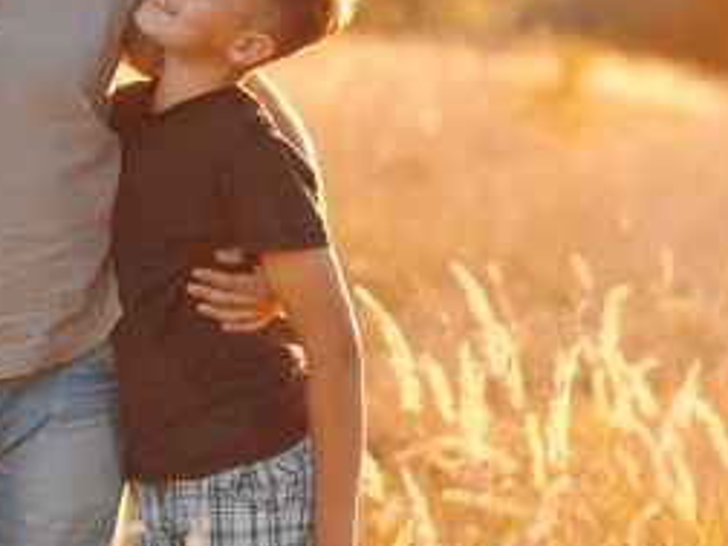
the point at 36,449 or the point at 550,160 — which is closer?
the point at 36,449

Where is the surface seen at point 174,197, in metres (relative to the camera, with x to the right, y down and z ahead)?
(-0.31, -0.12, 2.61)

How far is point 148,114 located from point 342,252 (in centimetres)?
549

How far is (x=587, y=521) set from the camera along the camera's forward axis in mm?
3556

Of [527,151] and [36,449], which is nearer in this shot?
[36,449]

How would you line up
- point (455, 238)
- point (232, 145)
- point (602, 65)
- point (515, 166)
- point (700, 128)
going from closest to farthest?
point (232, 145)
point (455, 238)
point (515, 166)
point (700, 128)
point (602, 65)

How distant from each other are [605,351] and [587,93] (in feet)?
39.4

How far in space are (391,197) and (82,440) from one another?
6.78 meters

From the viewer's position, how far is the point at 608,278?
27.7ft

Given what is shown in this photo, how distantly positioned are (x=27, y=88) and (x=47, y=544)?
2.50 feet

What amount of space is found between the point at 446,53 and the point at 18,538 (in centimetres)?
1275

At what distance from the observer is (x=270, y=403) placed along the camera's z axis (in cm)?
262

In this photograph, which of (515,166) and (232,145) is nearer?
(232,145)

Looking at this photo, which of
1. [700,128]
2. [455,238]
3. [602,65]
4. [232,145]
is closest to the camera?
[232,145]

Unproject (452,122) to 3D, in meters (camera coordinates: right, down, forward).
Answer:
(0.65, -1.12, 11.91)

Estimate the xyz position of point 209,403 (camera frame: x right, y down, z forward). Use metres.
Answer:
(-0.25, 0.21, 2.60)

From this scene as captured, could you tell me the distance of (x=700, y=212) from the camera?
9.69 meters

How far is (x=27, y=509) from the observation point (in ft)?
8.82

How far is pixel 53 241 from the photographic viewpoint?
265 cm

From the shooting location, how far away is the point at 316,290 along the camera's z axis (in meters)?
2.49

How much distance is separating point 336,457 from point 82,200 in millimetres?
608

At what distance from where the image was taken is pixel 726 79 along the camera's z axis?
33.8m

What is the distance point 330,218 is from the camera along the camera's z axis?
28.6 feet
